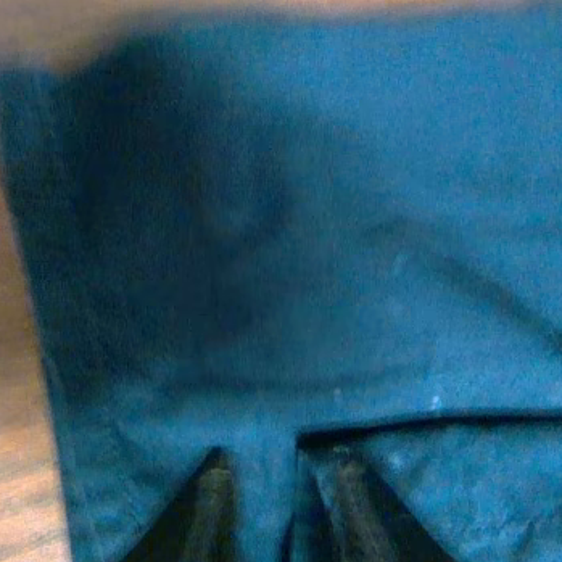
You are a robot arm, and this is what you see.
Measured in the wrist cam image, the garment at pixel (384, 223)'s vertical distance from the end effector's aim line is 0.021 meters up.
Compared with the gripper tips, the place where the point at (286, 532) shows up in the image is lower.
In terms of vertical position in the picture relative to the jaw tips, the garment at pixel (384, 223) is further up.
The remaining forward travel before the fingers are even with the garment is 0.077 meters.
